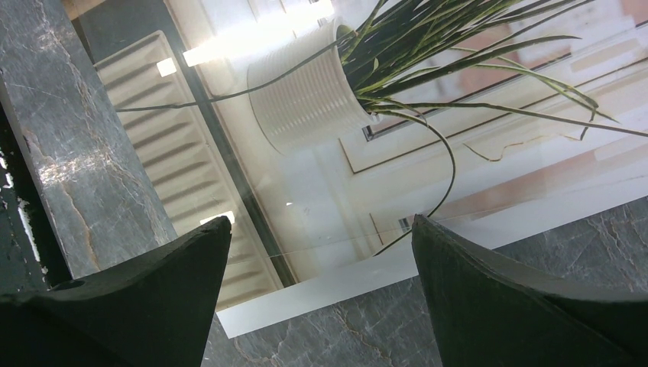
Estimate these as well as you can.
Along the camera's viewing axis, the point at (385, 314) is 16 centimetres out.
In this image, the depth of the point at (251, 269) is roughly 17 centimetres.
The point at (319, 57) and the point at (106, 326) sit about 12 centimetres from each other.
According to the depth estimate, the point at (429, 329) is 16 centimetres from the camera.
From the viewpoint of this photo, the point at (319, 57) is 14 centimetres away.
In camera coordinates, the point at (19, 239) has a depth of 18 centimetres.
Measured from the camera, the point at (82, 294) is 6 centimetres away.
